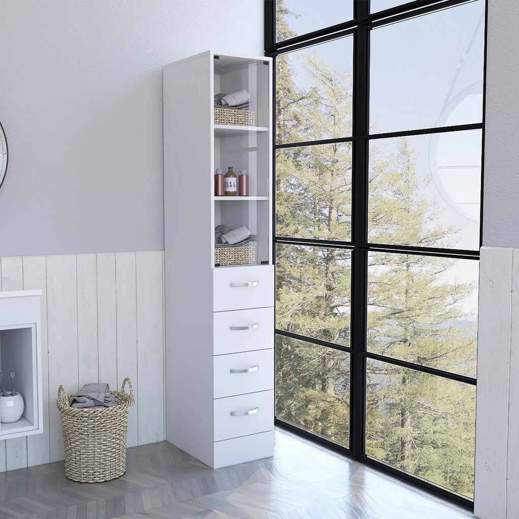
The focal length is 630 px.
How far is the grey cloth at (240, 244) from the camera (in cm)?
296.5
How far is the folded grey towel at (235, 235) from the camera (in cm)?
294.9
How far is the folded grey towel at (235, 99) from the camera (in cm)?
290.1
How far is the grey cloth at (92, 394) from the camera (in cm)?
282.6
